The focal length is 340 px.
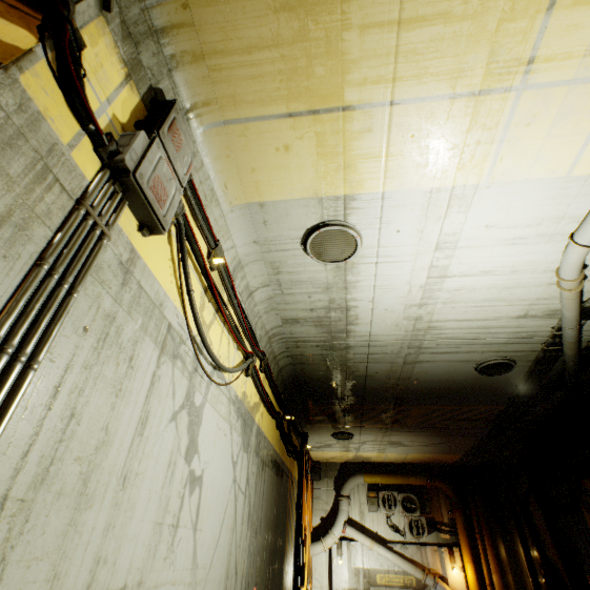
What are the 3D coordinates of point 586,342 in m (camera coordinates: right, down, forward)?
(5.78, 0.94, 6.78)

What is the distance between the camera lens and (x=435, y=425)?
11.4m

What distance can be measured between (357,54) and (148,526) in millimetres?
4353

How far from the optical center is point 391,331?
22.3 feet

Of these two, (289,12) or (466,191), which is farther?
(466,191)

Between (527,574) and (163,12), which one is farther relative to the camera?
(527,574)

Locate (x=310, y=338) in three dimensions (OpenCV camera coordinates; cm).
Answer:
(33, 91, 713)

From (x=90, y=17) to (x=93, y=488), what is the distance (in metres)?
3.03

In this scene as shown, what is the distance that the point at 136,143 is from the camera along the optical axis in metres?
2.36

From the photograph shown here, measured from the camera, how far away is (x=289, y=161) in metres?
3.90

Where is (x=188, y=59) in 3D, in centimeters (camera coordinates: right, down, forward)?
(-98, -218, 307)

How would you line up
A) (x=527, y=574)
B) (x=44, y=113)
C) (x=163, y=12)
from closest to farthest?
1. (x=44, y=113)
2. (x=163, y=12)
3. (x=527, y=574)

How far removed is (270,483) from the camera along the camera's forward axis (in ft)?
23.0

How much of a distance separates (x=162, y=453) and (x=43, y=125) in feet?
8.29

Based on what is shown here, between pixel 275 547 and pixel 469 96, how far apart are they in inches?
335

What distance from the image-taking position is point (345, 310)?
20.6 feet

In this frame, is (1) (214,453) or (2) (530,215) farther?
(2) (530,215)

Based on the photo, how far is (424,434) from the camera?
40.4ft

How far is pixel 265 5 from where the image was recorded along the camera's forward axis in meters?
2.77

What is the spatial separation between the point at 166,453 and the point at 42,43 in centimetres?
300

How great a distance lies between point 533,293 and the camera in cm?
565

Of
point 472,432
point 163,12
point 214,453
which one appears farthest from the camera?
point 472,432

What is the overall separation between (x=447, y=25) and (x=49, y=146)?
3.18 meters
